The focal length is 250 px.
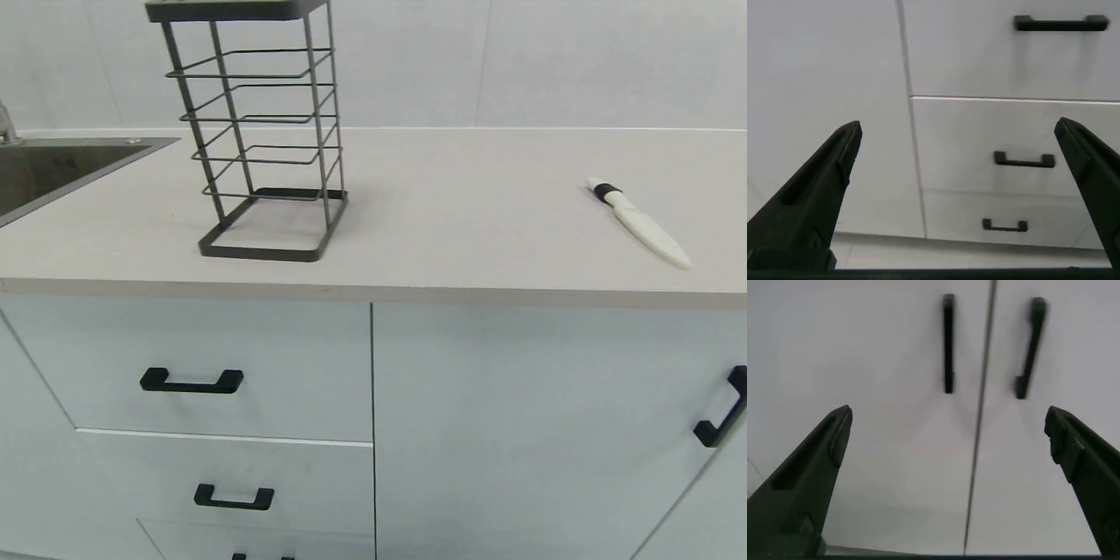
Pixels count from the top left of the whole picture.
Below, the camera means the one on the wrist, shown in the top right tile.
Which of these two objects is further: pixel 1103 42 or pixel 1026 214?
pixel 1026 214

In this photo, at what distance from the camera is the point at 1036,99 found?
0.372m

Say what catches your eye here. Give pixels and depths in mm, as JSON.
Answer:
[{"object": "drawers", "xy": [1044, 125], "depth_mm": 395}]

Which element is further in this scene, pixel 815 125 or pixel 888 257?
pixel 888 257

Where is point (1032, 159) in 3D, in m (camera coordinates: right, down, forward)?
(0.176, 0.035, 0.444)

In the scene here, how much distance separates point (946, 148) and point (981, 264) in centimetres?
39.4

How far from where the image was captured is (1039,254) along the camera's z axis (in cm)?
66.5

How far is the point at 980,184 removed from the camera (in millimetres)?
499

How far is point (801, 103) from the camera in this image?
417mm

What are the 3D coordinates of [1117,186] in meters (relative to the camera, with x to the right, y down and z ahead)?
(0.062, 0.016, 0.083)

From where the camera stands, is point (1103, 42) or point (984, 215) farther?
point (984, 215)

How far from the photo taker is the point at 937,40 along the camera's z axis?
0.331 metres

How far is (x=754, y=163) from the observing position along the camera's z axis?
1.707 feet

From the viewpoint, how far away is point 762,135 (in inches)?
18.49

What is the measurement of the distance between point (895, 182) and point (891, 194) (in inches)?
1.68

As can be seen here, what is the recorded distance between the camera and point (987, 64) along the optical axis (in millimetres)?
345

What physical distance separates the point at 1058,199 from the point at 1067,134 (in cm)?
45.6

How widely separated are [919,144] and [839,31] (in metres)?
0.209
